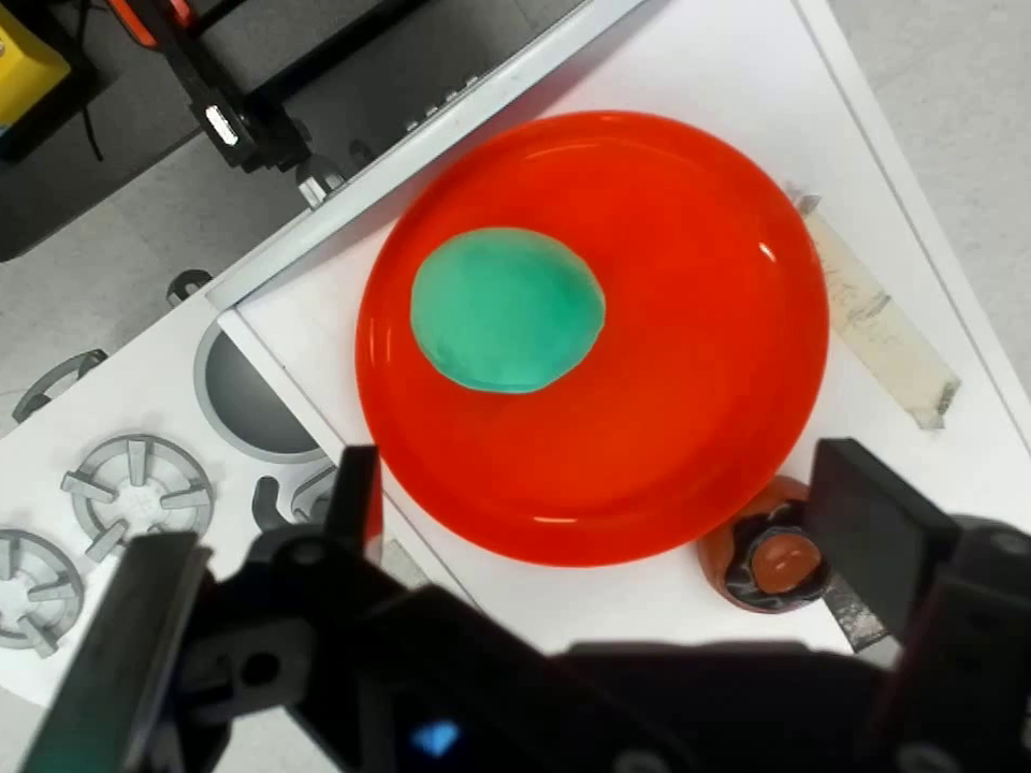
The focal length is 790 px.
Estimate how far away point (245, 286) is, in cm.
29.2
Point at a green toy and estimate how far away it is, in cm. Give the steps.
Location: (507, 310)
Edges: (410, 310), (605, 310)
Span in the image = 605 - 410 = 195 px
Actual span ≈ 6.7 cm
Distance = focal length · actual span / span in the image = 790 · 6.7 / 195 = 27.1 cm
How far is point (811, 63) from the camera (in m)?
0.288
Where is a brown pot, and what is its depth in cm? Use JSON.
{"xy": [779, 564], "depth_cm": 32.9}
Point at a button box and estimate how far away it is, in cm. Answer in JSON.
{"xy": [22, 82], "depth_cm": 34.3}
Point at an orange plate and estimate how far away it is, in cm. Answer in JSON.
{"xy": [682, 429], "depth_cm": 33.1}
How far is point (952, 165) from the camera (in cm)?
108.5
